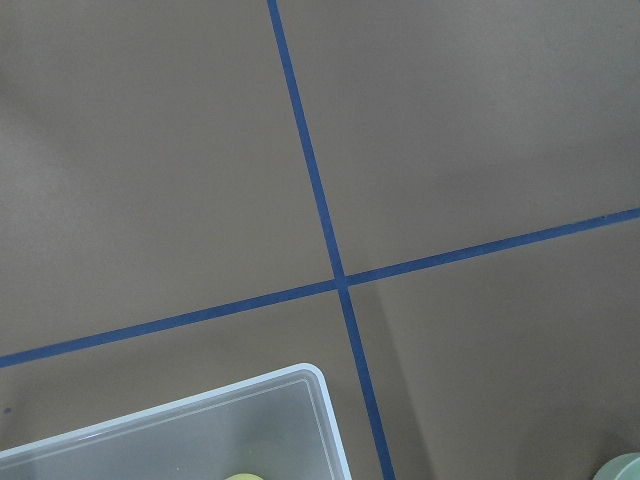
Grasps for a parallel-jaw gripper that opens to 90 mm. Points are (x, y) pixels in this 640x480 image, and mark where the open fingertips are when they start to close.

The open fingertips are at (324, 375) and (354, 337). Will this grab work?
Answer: No

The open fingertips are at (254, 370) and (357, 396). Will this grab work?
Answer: Yes

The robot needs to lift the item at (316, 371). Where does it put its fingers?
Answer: [[302, 398], [333, 360]]

